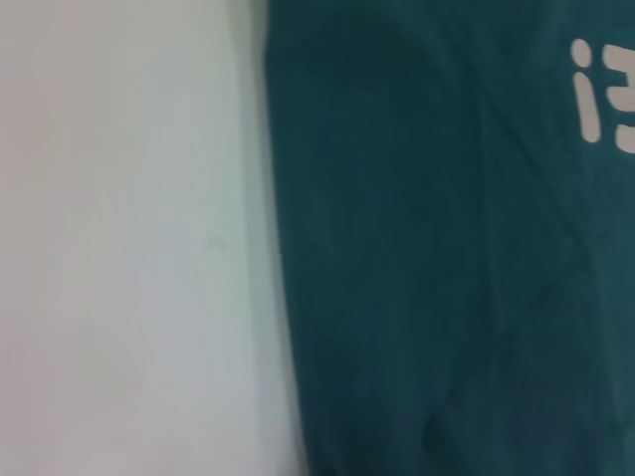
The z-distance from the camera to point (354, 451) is 0.19 meters.
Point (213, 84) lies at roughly 0.20 meters from the camera.
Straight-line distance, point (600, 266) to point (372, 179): 0.12 meters.
